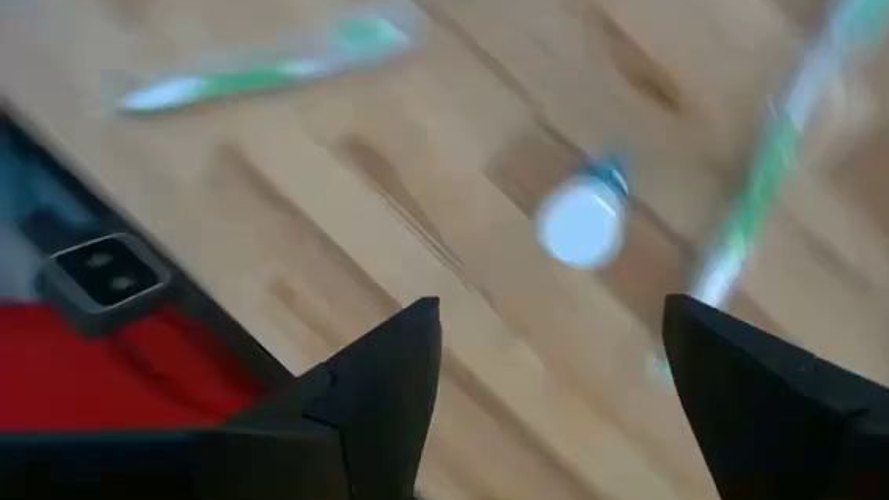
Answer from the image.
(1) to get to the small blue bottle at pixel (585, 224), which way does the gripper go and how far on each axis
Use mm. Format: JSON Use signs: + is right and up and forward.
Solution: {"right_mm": 9, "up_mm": 6, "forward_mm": 37}
